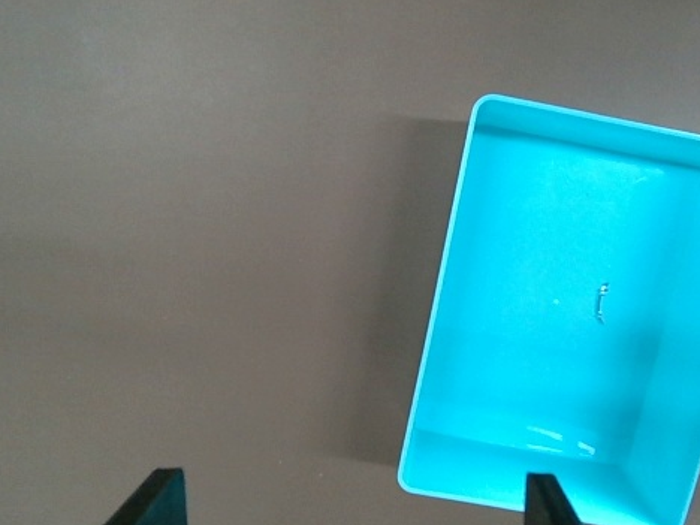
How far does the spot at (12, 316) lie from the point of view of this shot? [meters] 0.588 m
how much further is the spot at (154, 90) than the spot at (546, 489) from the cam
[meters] 0.415 m
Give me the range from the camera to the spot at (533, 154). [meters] 0.519 m
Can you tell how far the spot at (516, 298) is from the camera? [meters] 0.538 m
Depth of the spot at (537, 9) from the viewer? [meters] 0.501 m
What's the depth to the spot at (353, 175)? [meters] 0.537 m
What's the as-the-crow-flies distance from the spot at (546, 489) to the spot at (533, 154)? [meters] 0.435 m
